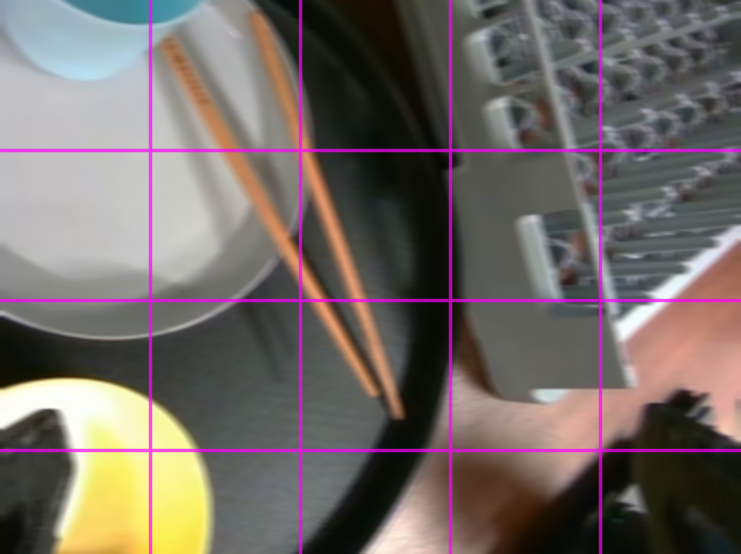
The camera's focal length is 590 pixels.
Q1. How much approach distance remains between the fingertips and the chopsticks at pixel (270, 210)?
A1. 19.2 cm

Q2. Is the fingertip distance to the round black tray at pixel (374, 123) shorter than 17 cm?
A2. No

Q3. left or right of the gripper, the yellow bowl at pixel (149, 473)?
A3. Left

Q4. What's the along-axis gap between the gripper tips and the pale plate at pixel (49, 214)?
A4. 15.9 cm

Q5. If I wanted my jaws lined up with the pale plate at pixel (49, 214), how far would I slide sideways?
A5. 13.3 cm to the left

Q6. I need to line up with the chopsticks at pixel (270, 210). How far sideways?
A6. 4.2 cm to the left

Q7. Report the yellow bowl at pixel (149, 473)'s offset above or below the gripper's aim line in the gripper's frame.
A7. 12.6 cm down

